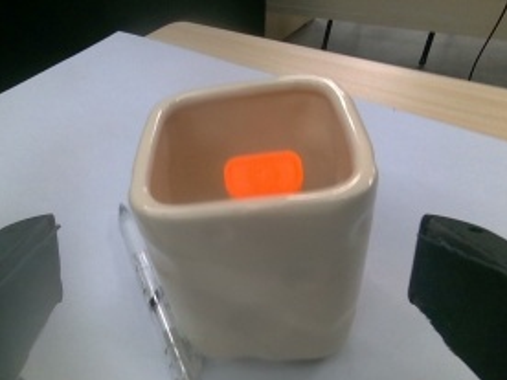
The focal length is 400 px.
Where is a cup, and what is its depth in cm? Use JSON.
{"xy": [254, 230], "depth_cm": 12.3}
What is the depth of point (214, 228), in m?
0.124
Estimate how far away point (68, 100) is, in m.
0.435
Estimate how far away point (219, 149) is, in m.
0.192
